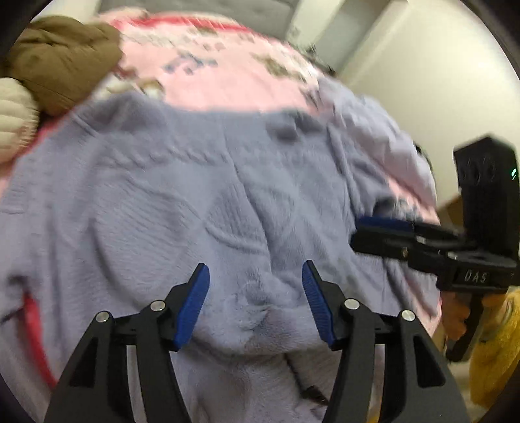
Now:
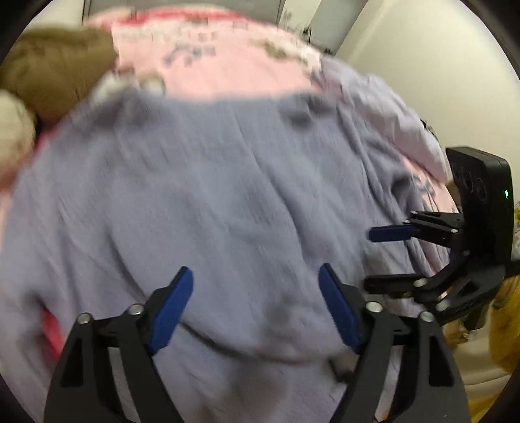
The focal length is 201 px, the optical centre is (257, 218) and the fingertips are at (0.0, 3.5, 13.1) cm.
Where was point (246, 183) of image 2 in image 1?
[224, 193]
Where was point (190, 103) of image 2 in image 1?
[183, 111]
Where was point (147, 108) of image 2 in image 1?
[142, 111]
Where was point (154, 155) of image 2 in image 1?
[143, 157]
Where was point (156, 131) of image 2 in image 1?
[148, 134]
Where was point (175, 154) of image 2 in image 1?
[163, 158]
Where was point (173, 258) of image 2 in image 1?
[151, 260]
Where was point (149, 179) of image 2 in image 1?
[136, 181]
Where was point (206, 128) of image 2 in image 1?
[194, 137]
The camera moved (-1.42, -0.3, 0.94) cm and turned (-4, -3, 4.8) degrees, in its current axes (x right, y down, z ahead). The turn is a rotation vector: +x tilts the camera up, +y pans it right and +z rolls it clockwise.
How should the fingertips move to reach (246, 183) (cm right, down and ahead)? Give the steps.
In image 1: (224, 193)
Lens distortion: small
With the camera's turn undone = (224, 193) rotated by (4, 3, -4.8) degrees = (232, 181)
Parallax in x = 232 − 246 = -14 px
Pixels from centre = 232 − 257 = -25 px
Depth = (focal length × move right − pixels from centre × move ahead) / parallax = (201 × (-1.42) − (-25) × 0.94) / (-14) = (-285.42 − (-23.5)) / (-14) = -261.92 / (-14) = 18.7 cm
Right of the camera = (x − centre x) × depth / focal length = (246 − 257) × 18.7 / 201 = -1.0 cm
Down from the camera = (y − centre y) × depth / focal length = (183 − 218) × 18.7 / 201 = -3.3 cm
From the fingertips = (right, down, depth) − fingertips = (-1.0, -3.3, 18.7) − (0.0, 3.5, 13.1) = (-1.0, -6.8, 5.6) cm
Between the fingers? no
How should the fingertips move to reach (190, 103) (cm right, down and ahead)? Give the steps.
In image 1: (183, 111)
Lens distortion: too large to triangulate
Depth ≈ 20.4 cm
Right of the camera ≈ -8.1 cm
Down from the camera ≈ -13.9 cm
From the fingertips = (right, down, depth) − fingertips = (-8.1, -13.9, 20.4) − (0.0, 3.5, 13.1) = (-8.1, -17.4, 7.3) cm
Between the fingers? no
